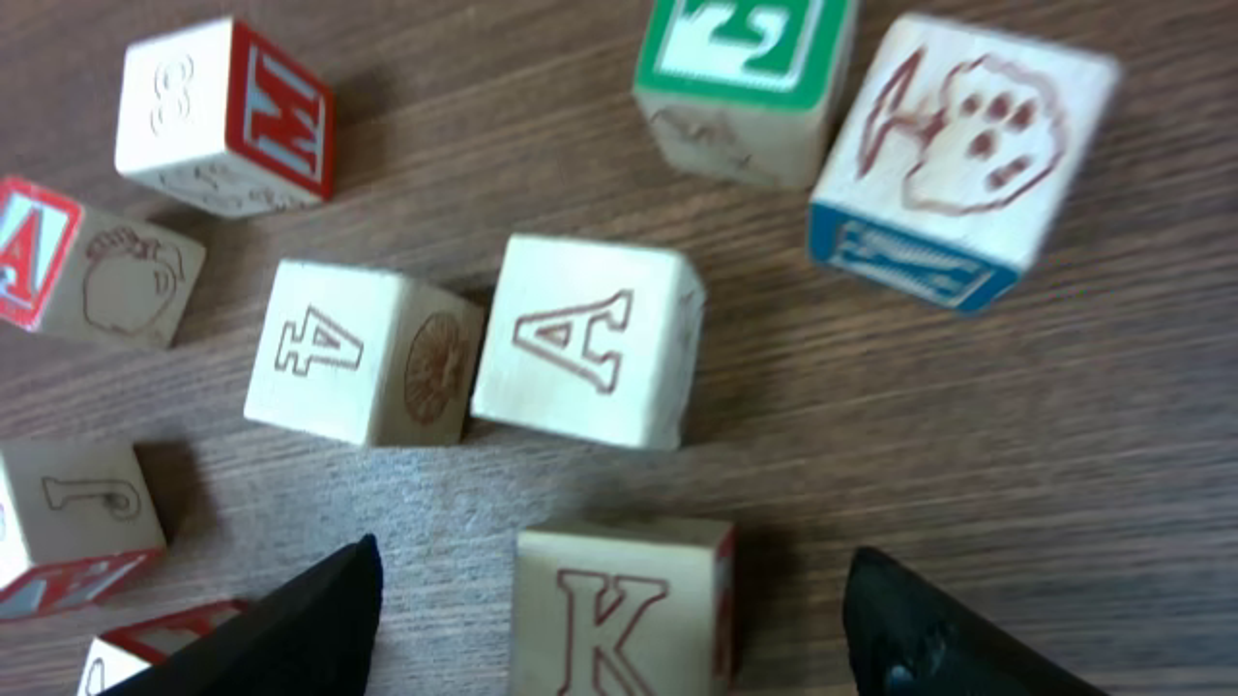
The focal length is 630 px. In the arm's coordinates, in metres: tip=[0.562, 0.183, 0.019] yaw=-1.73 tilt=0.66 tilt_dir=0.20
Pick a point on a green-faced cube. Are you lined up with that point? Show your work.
Green-faced cube: at (745, 70)
Where the gripper would land if lowered straight down: (611, 577)
Error right in the picture: about 0.023 m
Error up in the picture: about 0.077 m
Picture right, in the arm's axes = (cos(yaw), sin(yaw)) = (cos(-1.73), sin(-1.73)) = (-0.159, -0.987)
Picture up, in the arm's axes = (-sin(yaw), cos(yaw)) = (0.987, -0.159)
Move = error right * picture right + error up * picture up = 0.023 * (-0.159, -0.987) + 0.077 * (0.987, -0.159) = (0.072, -0.035) m
New position = tip + move = (0.562, 0.183) + (0.072, -0.035) = (0.634, 0.148) m
Distance to move = sqrt(0.072^2 + (-0.035)^2) = 0.080 m
Lined up (within 0.02 m)? 0.080 >= 0.02, so no
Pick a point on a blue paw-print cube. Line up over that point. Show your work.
Blue paw-print cube: at (962, 157)
Where the gripper would land if lowered straight down: (611, 577)
Error right in the picture: about 0.051 m
Error up in the picture: about 0.058 m
Picture right, in the arm's axes = (cos(yaw), sin(yaw)) = (cos(-1.73), sin(-1.73)) = (-0.159, -0.987)
Picture up, in the arm's axes = (-sin(yaw), cos(yaw)) = (0.987, -0.159)
Move = error right * picture right + error up * picture up = 0.051 * (-0.159, -0.987) + 0.058 * (0.987, -0.159) = (0.049, -0.060) m
New position = tip + move = (0.562, 0.183) + (0.049, -0.060) = (0.611, 0.123) m
Distance to move = sqrt(0.049^2 + (-0.060)^2) = 0.077 m
Lined up before the move (within 0.02 m)? 0.077 >= 0.02, so no
